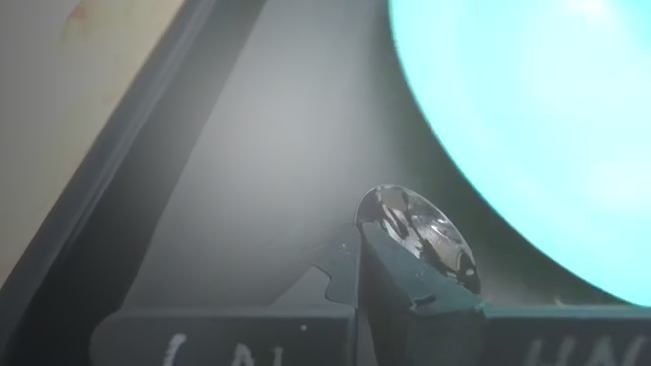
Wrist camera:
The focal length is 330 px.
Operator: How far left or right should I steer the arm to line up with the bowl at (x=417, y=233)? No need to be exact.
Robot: 2 cm right
